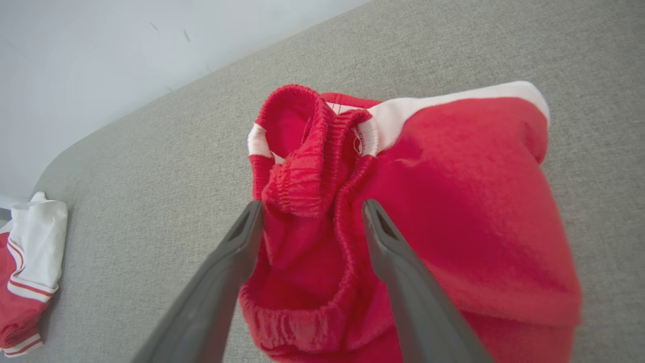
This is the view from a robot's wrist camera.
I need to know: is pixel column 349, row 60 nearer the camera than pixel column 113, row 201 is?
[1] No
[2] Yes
2
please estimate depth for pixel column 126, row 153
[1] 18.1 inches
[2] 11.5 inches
2
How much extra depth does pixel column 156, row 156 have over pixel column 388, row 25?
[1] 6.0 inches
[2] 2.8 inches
2
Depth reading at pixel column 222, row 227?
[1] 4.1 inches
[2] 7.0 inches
2
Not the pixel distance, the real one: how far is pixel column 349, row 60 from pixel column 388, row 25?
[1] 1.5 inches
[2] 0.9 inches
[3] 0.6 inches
1
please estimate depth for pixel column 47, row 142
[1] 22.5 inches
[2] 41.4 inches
1
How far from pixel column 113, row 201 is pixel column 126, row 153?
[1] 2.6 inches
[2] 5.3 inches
1
